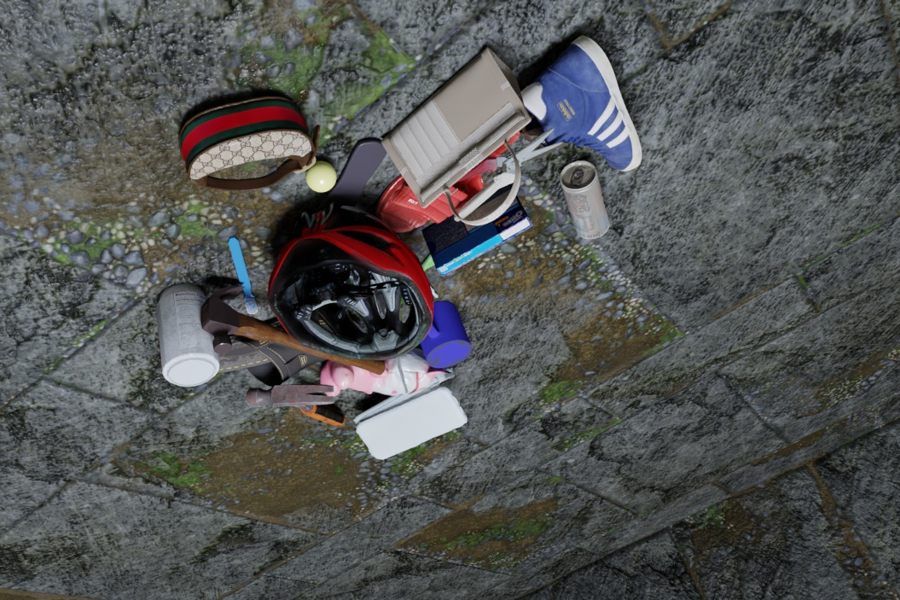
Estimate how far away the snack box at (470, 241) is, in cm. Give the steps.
Edges: (429, 254), (528, 216)
Actual size parallel to the image plane ≈ 15.4 cm
Apparent size = √((528 - 429)² + (254 - 216)²) = 106 px
Focal length ≈ 780 px
Distance from the camera = focal length · actual size / apparent size = 780 · 15.4 / 106 = 113.3 cm
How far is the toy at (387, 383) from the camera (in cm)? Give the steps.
Edges: (321, 384), (442, 370)
Actual size parallel to the image plane ≈ 21.3 cm
Apparent size = √((442 - 321)² + (384 - 370)²) = 122 px
Distance from the camera = focal length · actual size / apparent size = 780 · 21.3 / 122 = 136.2 cm
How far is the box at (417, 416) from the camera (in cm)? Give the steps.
Edges: (361, 439), (457, 399)
Actual size parallel to the image plane ≈ 19.6 cm
Apparent size = √((457 - 361)² + (439 - 399)²) = 104 px
Distance from the camera = focal length · actual size / apparent size = 780 · 19.6 / 104 = 147.0 cm
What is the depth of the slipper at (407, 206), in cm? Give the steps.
Edges: (377, 203), (495, 169)
Actual size parallel to the image plane ≈ 16.7 cm
Apparent size = √((495 - 377)² + (203 - 169)²) = 123 px
Distance from the camera = focal length · actual size / apparent size = 780 · 16.7 / 123 = 105.9 cm
